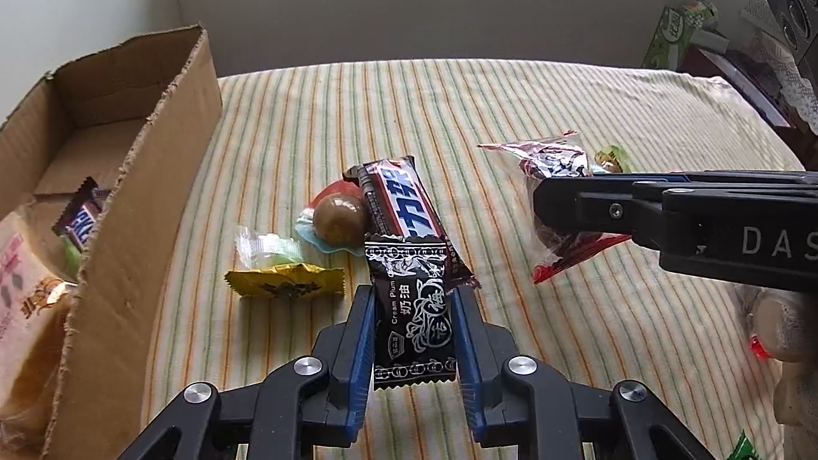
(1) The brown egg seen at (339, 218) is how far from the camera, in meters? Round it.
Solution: I'd estimate 0.16 meters.
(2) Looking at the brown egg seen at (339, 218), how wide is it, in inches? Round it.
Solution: About 1 inch.
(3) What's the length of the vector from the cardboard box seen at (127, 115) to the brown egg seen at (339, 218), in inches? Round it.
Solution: 8 inches
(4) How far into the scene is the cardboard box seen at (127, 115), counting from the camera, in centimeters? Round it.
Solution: I'd estimate 21 centimeters.
